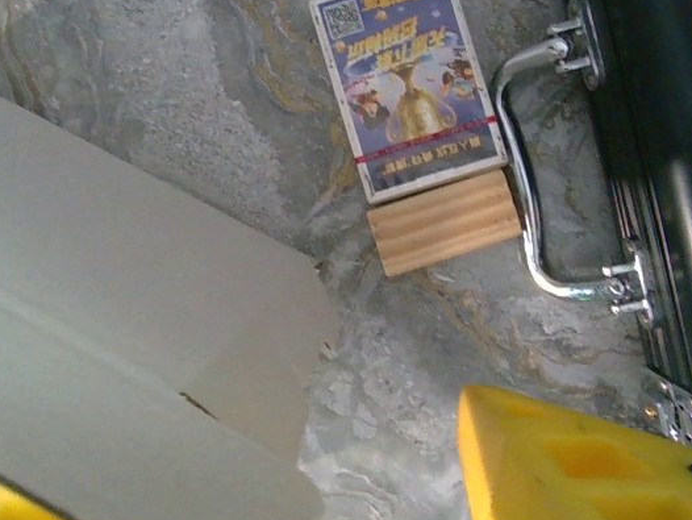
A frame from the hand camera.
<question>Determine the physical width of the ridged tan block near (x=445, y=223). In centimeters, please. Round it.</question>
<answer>3</answer>
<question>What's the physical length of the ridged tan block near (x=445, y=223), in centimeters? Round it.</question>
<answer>6</answer>
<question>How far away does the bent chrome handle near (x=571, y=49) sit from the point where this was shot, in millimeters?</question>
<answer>194</answer>
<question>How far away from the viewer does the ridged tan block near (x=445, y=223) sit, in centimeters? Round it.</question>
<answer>21</answer>
